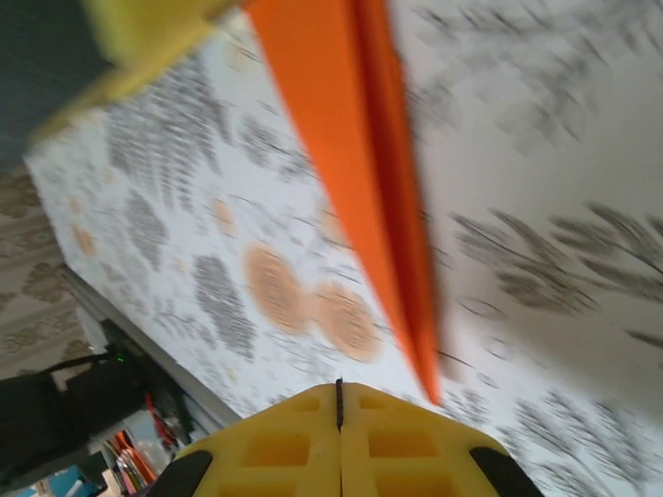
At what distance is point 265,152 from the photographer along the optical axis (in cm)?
14.1

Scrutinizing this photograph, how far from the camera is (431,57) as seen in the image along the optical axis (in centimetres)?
8.7

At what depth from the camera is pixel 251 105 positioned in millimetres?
137

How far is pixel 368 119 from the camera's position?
0.10 m

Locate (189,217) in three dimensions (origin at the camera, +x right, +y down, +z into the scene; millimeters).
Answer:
(-74, -15, 206)

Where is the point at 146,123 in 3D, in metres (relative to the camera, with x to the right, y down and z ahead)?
(-0.095, -0.063, 0.203)

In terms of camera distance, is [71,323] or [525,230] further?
[71,323]

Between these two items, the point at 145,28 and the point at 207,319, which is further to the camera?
the point at 207,319

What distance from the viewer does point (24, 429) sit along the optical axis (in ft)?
1.07

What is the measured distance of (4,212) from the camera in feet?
1.85

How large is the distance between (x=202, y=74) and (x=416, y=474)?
0.490ft

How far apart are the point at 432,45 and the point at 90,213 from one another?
36.0cm

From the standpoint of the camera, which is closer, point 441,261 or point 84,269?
point 441,261

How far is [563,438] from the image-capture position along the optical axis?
97 mm

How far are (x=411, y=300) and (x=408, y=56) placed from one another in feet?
0.20

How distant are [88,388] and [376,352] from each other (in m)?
0.36

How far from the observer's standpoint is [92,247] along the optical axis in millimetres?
398

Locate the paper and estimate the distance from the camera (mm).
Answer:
[342, 156], 111 mm
